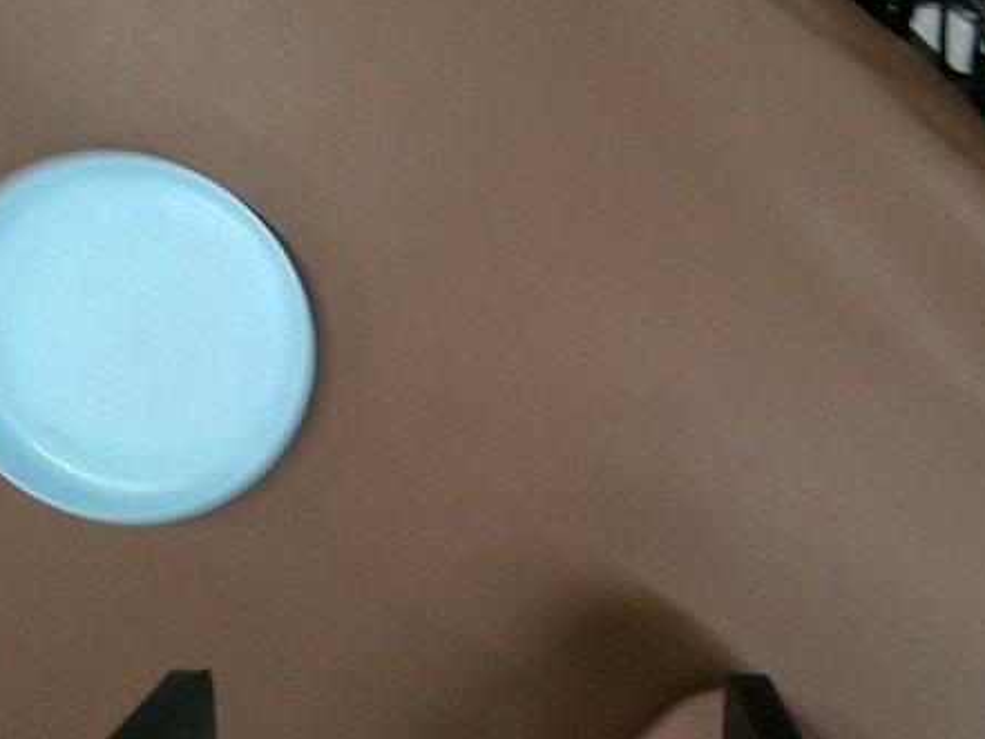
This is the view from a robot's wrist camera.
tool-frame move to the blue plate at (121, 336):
0.197 m to the left; 0.067 m up; 0.288 m forward
